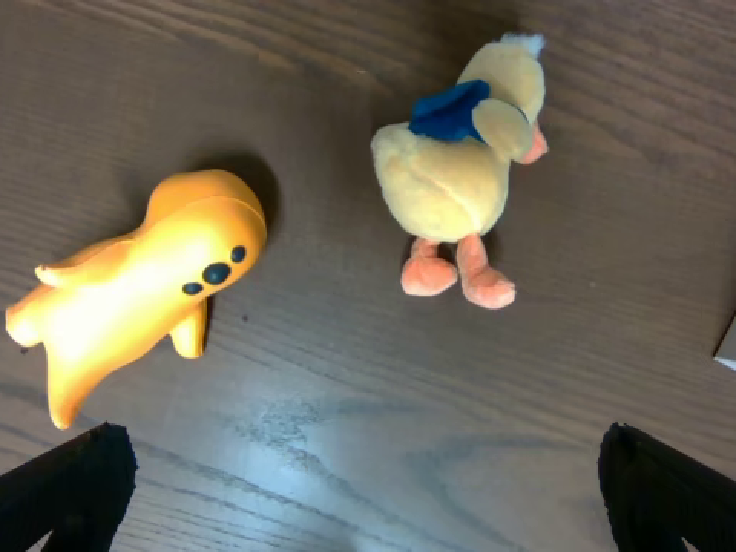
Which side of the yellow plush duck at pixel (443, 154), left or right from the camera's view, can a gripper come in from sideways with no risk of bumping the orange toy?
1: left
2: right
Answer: 2
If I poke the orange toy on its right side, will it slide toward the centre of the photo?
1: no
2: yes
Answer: 1
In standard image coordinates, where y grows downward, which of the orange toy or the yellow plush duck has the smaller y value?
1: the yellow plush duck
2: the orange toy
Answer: 1
